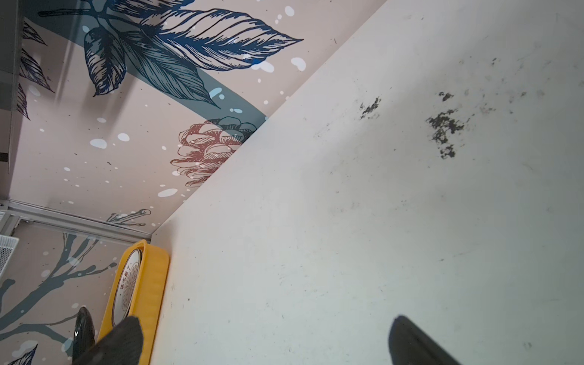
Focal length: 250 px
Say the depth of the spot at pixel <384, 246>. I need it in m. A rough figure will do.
roughly 0.25 m

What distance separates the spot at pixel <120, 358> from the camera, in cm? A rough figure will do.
roughly 7 cm

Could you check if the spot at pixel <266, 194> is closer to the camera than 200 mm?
no

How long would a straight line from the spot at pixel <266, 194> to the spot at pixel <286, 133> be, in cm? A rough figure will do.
roughly 10 cm

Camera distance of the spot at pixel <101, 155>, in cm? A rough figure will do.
roughly 53 cm

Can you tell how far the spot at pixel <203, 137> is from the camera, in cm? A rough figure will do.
roughly 53 cm

